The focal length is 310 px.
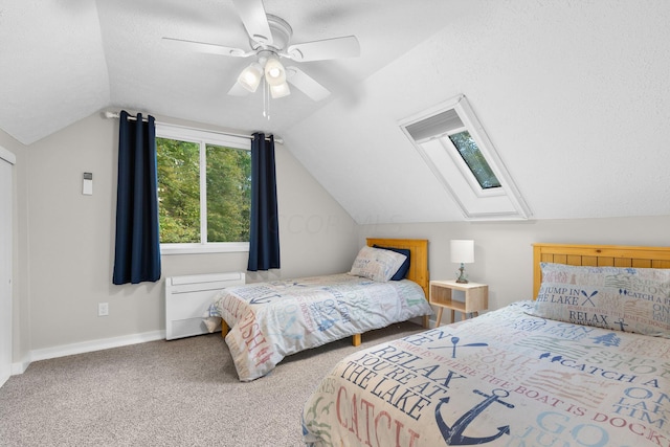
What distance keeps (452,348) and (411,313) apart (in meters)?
1.77

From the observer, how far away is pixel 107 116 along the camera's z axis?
9.87 feet

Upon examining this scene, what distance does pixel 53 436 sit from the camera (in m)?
1.72

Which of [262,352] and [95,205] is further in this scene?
[95,205]

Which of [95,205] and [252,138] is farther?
[252,138]

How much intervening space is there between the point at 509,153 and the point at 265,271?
2863mm

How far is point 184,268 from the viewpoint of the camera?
3.39 meters

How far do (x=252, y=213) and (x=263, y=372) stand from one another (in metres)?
1.87

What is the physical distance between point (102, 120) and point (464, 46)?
3255 mm

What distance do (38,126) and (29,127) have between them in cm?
7

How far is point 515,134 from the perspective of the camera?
222 centimetres

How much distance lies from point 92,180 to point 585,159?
408cm

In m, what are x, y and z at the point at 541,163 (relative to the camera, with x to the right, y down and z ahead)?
(1.51, -0.44, 2.28)

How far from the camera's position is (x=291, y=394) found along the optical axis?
216 centimetres

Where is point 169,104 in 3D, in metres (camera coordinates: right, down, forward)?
(-1.61, -1.16, 3.03)

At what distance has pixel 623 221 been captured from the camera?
2.22m

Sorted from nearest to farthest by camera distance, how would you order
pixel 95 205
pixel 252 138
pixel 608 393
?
1. pixel 608 393
2. pixel 95 205
3. pixel 252 138

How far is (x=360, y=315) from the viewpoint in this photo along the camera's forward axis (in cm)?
295

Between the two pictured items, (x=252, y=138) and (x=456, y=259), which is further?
(x=252, y=138)

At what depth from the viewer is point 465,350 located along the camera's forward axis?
1541mm

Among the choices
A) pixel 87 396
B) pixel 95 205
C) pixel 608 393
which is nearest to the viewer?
pixel 608 393

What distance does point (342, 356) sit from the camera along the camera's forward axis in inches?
110

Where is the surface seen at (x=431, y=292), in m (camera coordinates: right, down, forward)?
(1.00, 0.71, 3.22)
